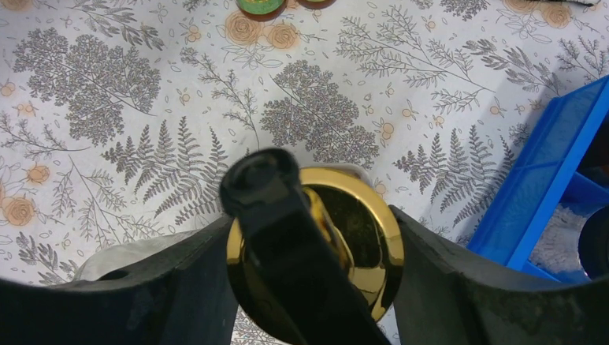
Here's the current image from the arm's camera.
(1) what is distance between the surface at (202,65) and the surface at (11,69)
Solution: 19.4 centimeters
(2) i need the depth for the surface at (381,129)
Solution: 33.2 centimeters
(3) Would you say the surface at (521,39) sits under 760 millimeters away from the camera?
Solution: yes
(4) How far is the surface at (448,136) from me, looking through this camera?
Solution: 32.9 centimeters
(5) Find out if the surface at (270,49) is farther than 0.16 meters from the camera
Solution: yes
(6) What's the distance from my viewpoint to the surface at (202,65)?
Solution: 34.5 centimeters
